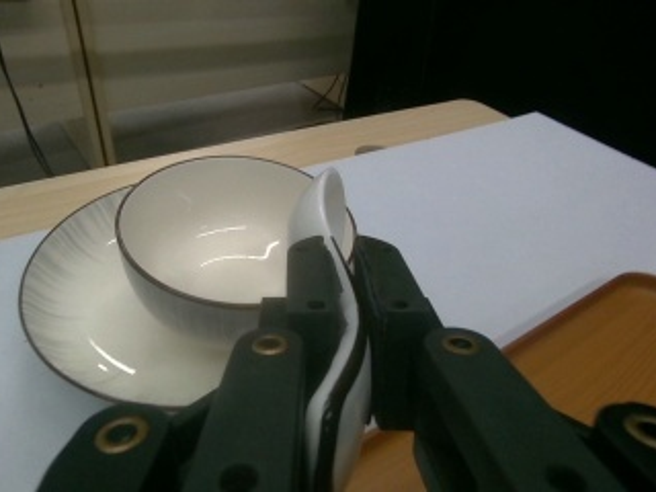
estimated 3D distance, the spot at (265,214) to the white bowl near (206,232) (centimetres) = 3.6
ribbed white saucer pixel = (62,308)
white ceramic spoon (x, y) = (326,203)
